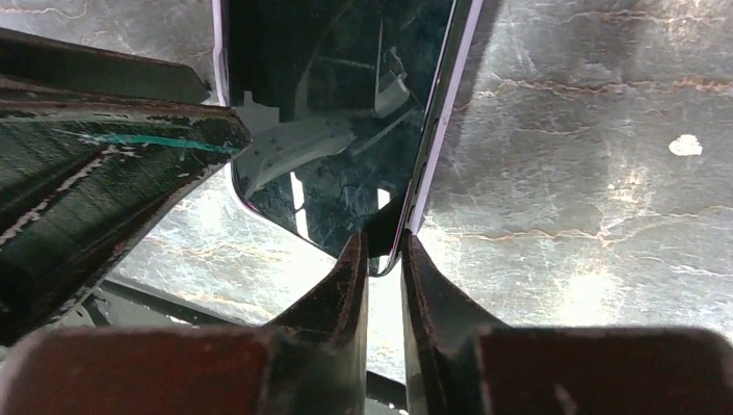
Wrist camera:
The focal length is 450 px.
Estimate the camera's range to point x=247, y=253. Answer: It's 217 mm away.
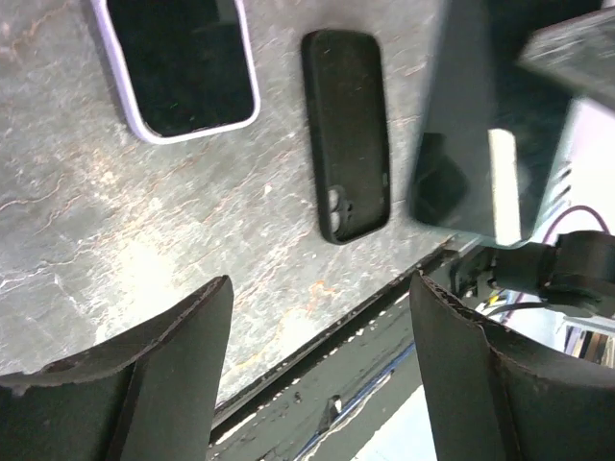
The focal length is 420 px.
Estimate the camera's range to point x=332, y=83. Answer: It's 295 mm away.
